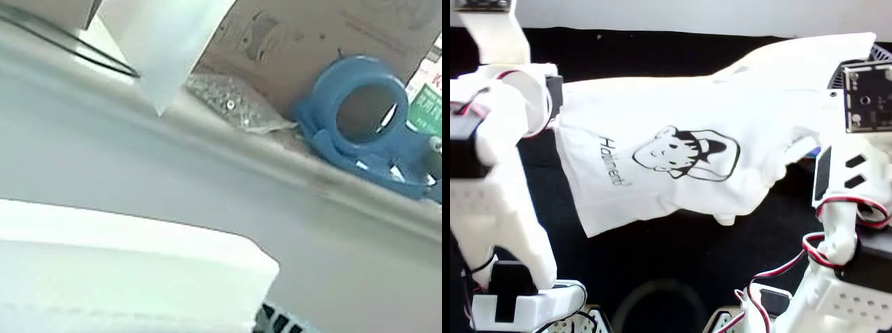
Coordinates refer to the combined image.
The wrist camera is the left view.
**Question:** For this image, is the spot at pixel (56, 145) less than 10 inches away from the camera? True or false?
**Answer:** false

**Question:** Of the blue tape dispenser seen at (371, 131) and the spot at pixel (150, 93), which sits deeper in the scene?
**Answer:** blue tape dispenser seen at (371, 131)

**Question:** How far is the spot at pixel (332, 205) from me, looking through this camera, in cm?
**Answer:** 54.0

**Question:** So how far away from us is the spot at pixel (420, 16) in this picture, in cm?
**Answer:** 54.6

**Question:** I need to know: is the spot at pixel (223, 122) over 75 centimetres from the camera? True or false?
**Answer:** false

